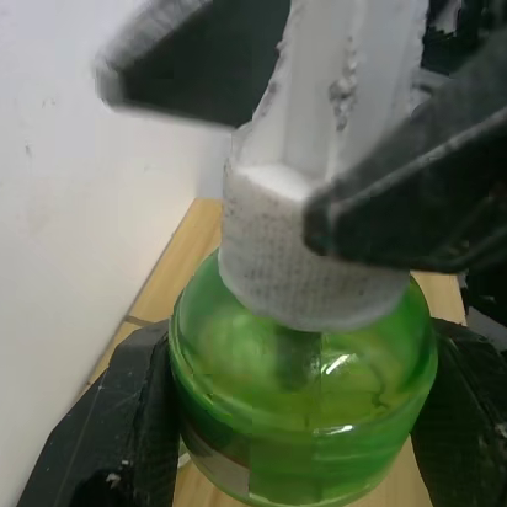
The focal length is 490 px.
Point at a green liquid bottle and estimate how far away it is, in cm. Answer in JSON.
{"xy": [304, 399], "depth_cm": 6.2}
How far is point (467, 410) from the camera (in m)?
0.066
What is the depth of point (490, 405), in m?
0.063
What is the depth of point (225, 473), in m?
0.073
